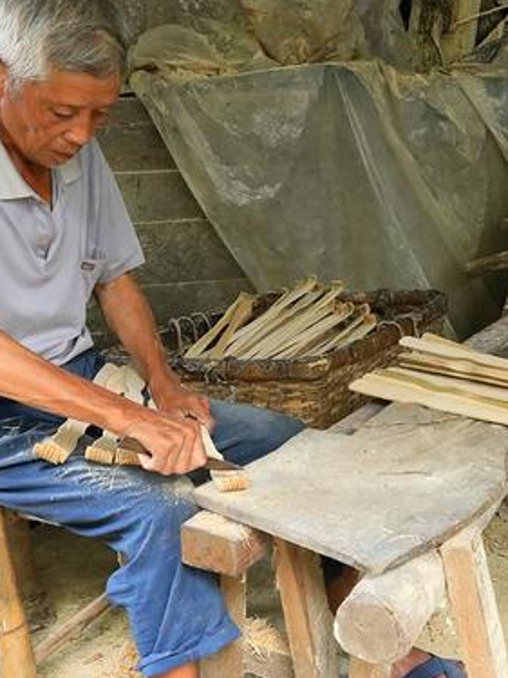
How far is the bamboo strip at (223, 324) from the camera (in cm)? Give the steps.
Opposite edges: (255, 295), (195, 359)
Actual size ≈ 33.0 cm
Apparent size = sqrt((255 - 195)^2 + (359 - 295)^2) = 88 px
Focal length ≈ 880 px
Distance from the camera = focal length * actual size / apparent size = 880 * 33.0 / 88 = 330.0 cm
